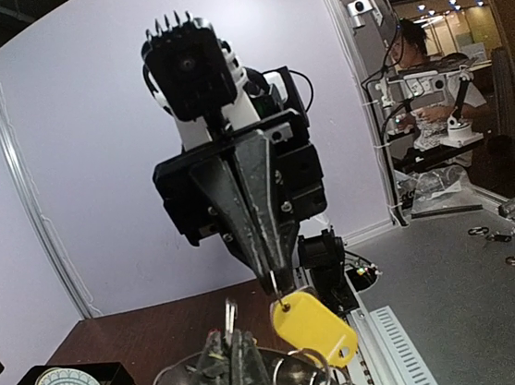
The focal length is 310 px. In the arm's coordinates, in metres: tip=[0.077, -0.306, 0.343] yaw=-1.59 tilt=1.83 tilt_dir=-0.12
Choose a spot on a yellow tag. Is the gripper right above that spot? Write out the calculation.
Yellow tag: pixel (310, 327)
Spot straight below the gripper: below the picture
Error right in the picture ≈ 0.027 m
Error up in the picture ≈ 0.023 m
Picture right, in the arm's axes = (cos(yaw), sin(yaw)) = (cos(-1.59), sin(-1.59)) = (-0.019, -1.000)
Picture up, in the arm's axes = (-sin(yaw), cos(yaw)) = (1.000, -0.019)
Move = error right × picture right + error up × picture up = 0.027 × (-0.019, -1.000) + 0.023 × (1.000, -0.019) = (0.022, -0.027) m
Target = tip + move = (0.077, -0.306) + (0.022, -0.027) = (0.099, -0.333) m
Distance to move = √(0.022² + (-0.027)²) = 0.035 m
Lined up (within 0.02 m)? 0.035 ≥ 0.02, so no
